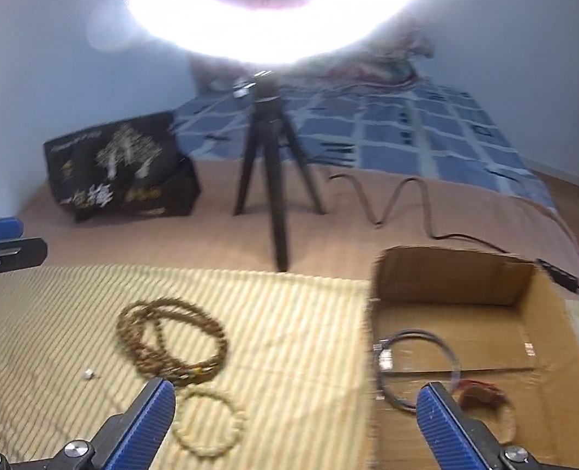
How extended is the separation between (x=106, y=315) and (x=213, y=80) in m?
1.01

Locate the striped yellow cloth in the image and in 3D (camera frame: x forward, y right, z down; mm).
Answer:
[17, 346], at (272, -311, 110)

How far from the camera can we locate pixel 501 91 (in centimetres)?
124.3

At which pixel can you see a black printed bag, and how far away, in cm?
(121, 166), 41.2 cm

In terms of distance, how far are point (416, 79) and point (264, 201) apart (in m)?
0.79

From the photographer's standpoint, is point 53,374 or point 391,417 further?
point 53,374

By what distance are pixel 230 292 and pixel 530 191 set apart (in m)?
0.58

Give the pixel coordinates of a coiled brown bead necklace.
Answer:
(173,340)

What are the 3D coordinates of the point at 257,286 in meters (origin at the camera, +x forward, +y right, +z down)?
(0.332, -0.033, 0.052)

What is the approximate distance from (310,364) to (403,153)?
506 millimetres

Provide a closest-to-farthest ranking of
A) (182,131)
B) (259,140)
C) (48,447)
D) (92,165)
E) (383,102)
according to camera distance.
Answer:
(48,447), (259,140), (92,165), (182,131), (383,102)

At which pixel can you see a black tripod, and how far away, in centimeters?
[271,171], 33.7 centimeters

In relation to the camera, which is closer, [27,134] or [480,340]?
[480,340]

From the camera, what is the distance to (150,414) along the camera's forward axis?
0.08 m

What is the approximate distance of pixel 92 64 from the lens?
64.9cm

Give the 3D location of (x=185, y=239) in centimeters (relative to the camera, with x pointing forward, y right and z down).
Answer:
(40.6, -13.0, 0.4)

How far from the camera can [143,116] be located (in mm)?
389

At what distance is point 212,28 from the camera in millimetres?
255

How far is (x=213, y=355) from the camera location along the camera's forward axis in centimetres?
26.9

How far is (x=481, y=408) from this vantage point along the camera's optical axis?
206 mm

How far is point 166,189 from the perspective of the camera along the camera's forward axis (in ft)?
1.38

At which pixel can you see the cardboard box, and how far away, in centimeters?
[557, 324], 21.2 centimeters

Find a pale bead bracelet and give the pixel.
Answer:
(211, 422)
